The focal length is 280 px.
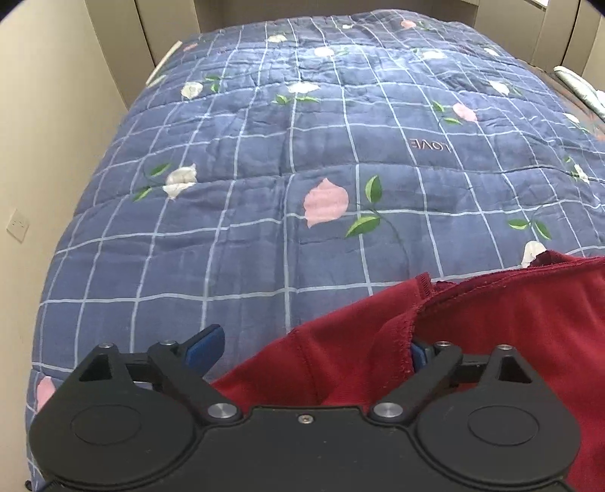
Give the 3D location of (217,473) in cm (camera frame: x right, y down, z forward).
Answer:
(-1.7, 4.0, 4.0)

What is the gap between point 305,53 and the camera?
1.487ft

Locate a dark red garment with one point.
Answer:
(491, 333)

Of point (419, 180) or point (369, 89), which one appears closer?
point (419, 180)

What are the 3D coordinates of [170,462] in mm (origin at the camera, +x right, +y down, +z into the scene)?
(-27, 39, 41)

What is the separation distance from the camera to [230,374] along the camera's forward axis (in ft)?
0.58

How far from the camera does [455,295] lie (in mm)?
165

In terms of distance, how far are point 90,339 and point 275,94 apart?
15.03 inches

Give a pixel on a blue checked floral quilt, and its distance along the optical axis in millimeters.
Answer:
(287,159), 285 millimeters

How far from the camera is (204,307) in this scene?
0.682 feet

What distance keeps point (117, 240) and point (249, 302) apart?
6.38 inches

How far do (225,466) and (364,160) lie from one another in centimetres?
28.7

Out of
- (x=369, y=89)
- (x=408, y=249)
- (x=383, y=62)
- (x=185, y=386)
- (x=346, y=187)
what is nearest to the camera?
(x=185, y=386)

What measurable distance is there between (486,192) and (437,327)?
0.631 feet

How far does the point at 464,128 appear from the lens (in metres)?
0.32

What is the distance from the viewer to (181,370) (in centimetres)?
7.7

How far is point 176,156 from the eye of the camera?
11.83 inches

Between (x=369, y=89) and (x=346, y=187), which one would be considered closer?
(x=346, y=187)

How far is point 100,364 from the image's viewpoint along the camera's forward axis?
0.251 feet

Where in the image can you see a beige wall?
(45, 151)
